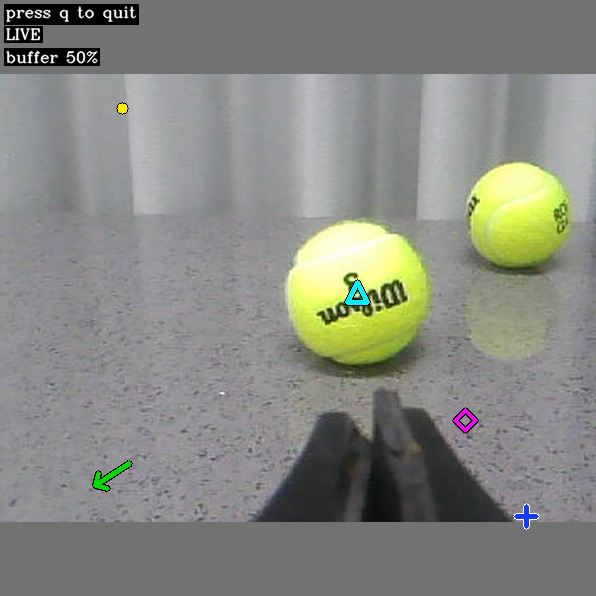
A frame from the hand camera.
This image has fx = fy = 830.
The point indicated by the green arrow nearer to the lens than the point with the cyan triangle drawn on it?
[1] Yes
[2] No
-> [1] Yes
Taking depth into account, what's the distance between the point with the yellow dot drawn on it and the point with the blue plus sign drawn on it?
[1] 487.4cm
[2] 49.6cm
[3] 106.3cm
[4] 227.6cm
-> [2] 49.6cm
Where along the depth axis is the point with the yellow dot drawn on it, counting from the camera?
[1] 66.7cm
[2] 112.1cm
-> [1] 66.7cm
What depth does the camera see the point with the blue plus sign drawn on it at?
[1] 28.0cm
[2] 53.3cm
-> [1] 28.0cm
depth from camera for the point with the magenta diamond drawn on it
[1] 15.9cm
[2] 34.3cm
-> [2] 34.3cm
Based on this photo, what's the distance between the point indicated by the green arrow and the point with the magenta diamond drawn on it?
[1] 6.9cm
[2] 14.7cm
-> [2] 14.7cm
